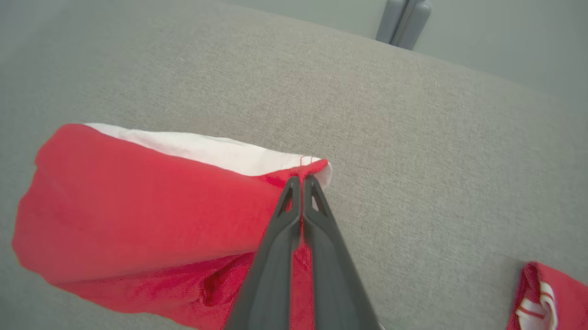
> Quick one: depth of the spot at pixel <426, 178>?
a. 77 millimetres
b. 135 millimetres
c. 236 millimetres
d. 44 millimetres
c. 236 millimetres
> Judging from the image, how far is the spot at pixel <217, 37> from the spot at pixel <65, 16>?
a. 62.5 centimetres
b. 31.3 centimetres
b. 31.3 centimetres
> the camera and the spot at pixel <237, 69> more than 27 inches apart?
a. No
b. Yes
a. No
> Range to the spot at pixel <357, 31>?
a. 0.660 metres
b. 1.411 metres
a. 0.660 metres
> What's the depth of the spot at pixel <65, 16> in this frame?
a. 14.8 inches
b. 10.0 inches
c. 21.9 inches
a. 14.8 inches
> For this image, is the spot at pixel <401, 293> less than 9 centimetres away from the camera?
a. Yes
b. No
b. No
